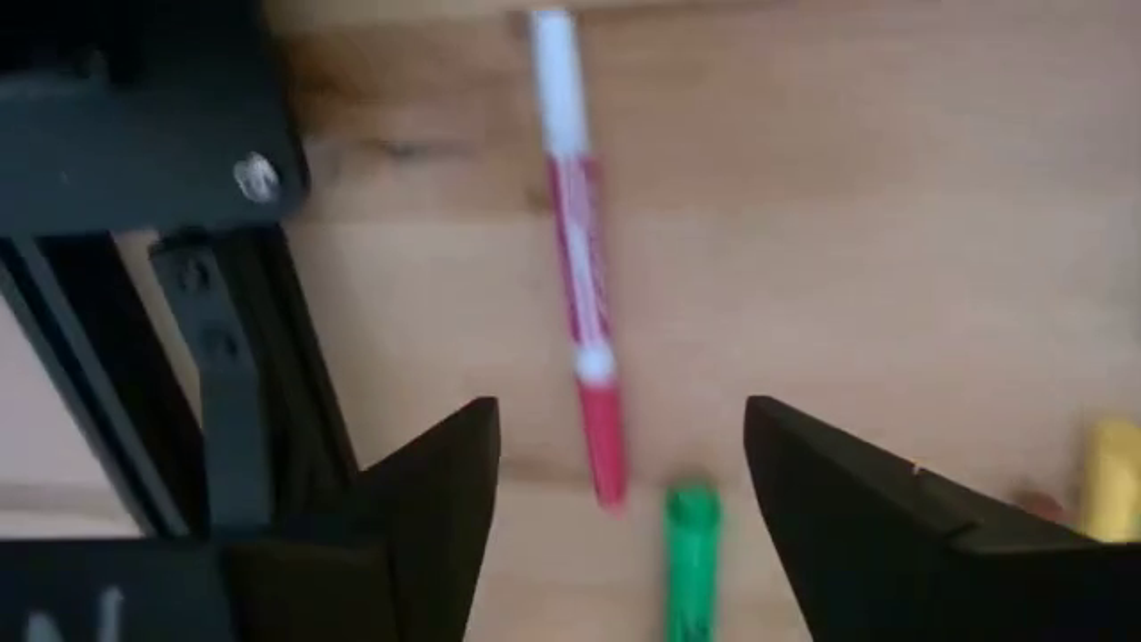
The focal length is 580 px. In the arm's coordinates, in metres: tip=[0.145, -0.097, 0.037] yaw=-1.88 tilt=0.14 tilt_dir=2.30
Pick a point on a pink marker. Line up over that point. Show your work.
Pink marker: pixel (573, 243)
Where the gripper would land: (627, 302)
Error right in the picture ≈ -0.014 m
Error up in the picture ≈ 0.019 m
Picture right, in the arm's axes = (cos(yaw), sin(yaw)) = (cos(-1.88), sin(-1.88)) = (-0.304, -0.953)
Picture up, in the arm's axes = (-sin(yaw), cos(yaw)) = (0.953, -0.304)
Move = error right · picture right + error up · picture up = -0.014 · (-0.304, -0.953) + 0.019 · (0.953, -0.304) = (0.022, 0.008) m
New position = tip + move = (0.145, -0.097) + (0.022, 0.008) = (0.167, -0.089) m
Length of the move = √(0.022² + 0.008²) = 0.023 m
Lined up to begin with (within 0.02 m)? 0.023 ≥ 0.02, so no
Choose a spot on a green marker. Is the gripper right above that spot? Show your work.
Green marker: pixel (690, 502)
Where the gripper would land: (627, 302)
Error right in the picture ≈ 0.023 m
Error up in the picture ≈ -0.066 m
Picture right, in the arm's axes = (cos(yaw), sin(yaw)) = (cos(-1.88), sin(-1.88)) = (-0.304, -0.953)
Picture up, in the arm's axes = (-sin(yaw), cos(yaw)) = (0.953, -0.304)
Move = error right · picture right + error up · picture up = 0.023 · (-0.304, -0.953) + (-0.066) · (0.953, -0.304) = (-0.070, -0.002) m
New position = tip + move = (0.145, -0.097) + (-0.070, -0.002) = (0.075, -0.099) m
Length of the move = √((-0.070)² + (-0.002)²) = 0.070 m
Lined up (within 0.02 m)? 0.070 ≥ 0.02, so no
